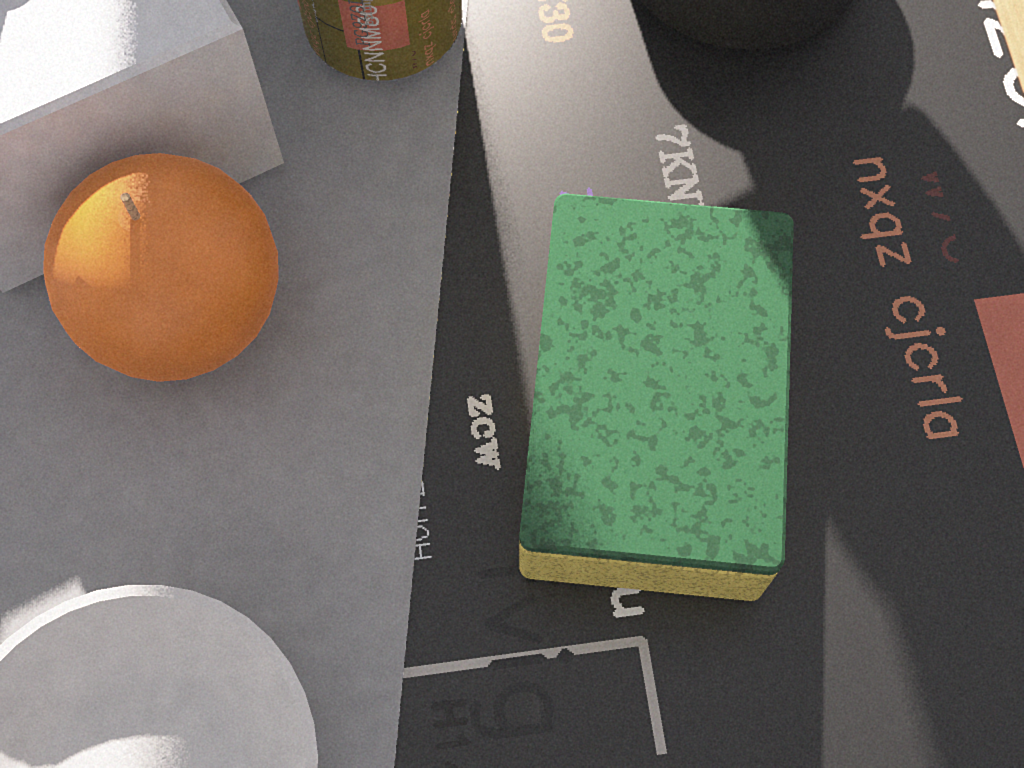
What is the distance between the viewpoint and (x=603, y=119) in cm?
43.3

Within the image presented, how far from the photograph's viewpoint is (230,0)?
0.450 m

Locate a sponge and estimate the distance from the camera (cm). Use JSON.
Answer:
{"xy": [661, 399], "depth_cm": 35.6}

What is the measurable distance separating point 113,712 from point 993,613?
24.4cm

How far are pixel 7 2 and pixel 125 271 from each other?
0.084 m

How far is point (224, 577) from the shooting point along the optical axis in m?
0.375

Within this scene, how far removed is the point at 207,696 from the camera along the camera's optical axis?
1.173 ft

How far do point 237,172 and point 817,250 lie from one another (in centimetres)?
18.3

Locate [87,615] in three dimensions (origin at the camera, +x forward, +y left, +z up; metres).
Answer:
(0.349, 0.112, -0.061)

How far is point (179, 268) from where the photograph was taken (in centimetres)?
35.0

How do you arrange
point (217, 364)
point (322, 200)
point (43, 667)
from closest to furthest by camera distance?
point (43, 667), point (217, 364), point (322, 200)

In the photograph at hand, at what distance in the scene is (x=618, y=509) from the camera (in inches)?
13.58

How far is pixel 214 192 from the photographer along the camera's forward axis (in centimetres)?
36.1

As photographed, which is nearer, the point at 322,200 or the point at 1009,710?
the point at 1009,710

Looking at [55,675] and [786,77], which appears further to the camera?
[786,77]

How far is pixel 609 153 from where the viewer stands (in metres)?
0.428

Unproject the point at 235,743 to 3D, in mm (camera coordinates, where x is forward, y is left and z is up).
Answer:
(354, 74, -96)

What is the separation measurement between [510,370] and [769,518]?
0.095 m
